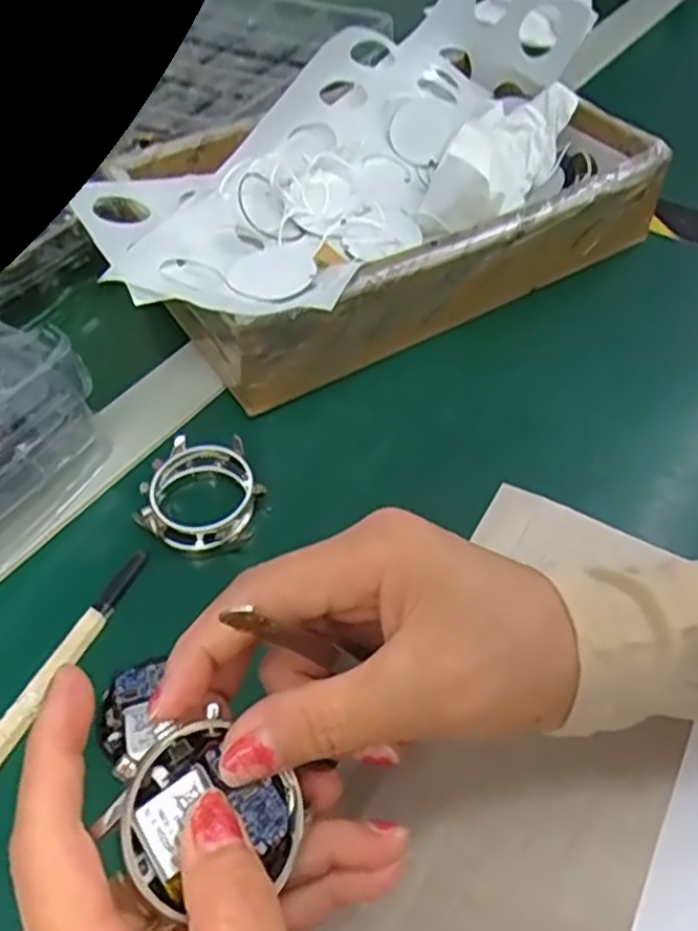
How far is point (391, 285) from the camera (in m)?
0.38
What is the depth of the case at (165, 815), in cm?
17.9
